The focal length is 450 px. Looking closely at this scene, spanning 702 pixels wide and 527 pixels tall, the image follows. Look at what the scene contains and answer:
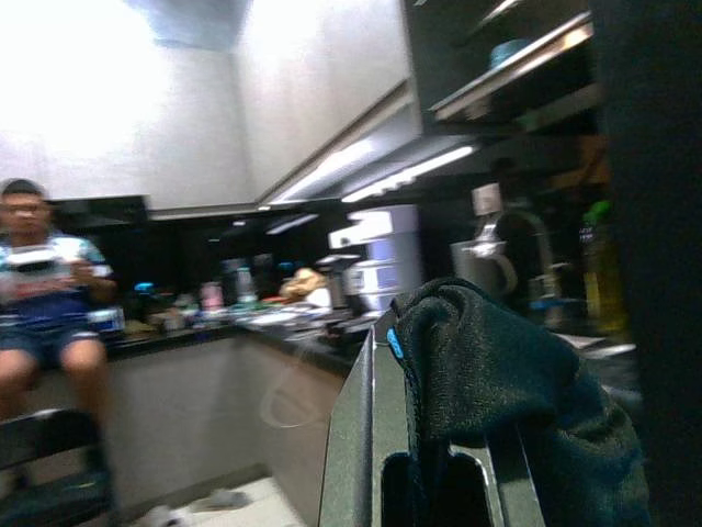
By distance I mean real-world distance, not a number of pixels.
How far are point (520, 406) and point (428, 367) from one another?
16 millimetres

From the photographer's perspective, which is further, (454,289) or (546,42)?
(546,42)

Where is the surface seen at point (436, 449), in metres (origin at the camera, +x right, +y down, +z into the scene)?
(0.013, 0.030, 0.072)

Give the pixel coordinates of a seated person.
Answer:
(45, 306)

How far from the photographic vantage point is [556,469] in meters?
0.071

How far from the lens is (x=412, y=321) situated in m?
0.080

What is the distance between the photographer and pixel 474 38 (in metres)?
0.955

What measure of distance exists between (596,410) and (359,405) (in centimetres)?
4.0

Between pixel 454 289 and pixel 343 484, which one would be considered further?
pixel 454 289

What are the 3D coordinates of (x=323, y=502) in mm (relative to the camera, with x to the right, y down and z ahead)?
(-5, 36, 68)

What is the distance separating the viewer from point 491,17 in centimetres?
89.0

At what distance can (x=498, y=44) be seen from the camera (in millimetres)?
969

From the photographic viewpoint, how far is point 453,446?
0.236 feet

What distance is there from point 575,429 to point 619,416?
0.033ft

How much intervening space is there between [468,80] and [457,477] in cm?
102.6

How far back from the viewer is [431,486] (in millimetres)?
70

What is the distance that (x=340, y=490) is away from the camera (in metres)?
0.065

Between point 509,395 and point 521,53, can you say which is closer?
point 509,395
